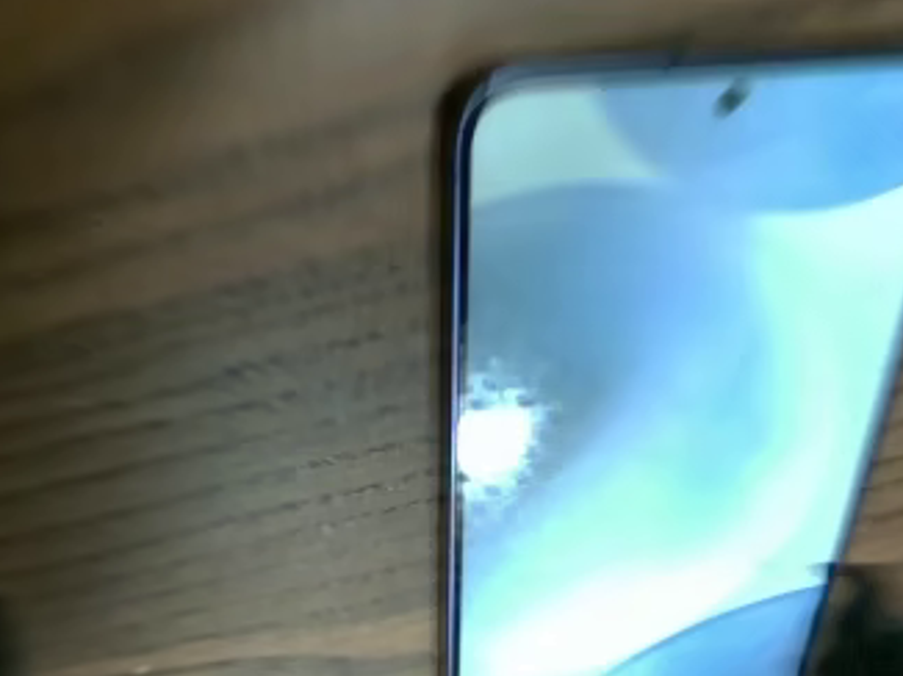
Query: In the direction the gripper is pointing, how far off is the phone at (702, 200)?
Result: Looks like 5 centimeters.
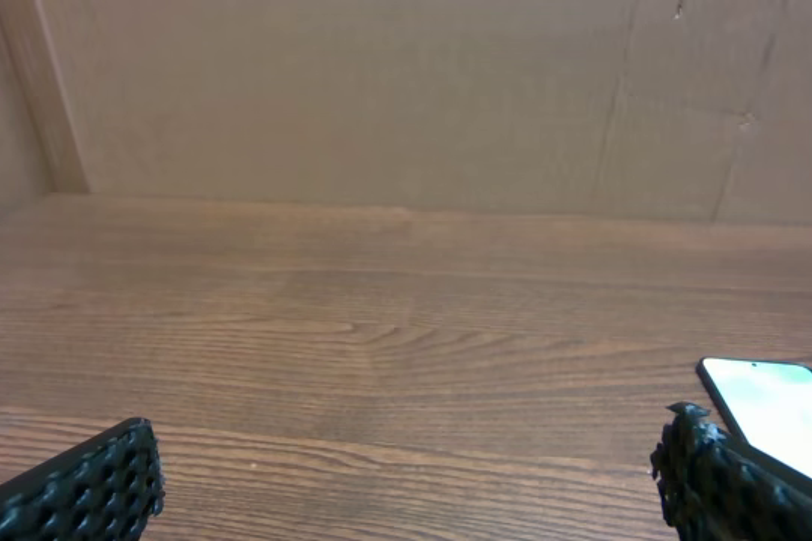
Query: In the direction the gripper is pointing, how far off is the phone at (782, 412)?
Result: Looks like 17 centimeters.
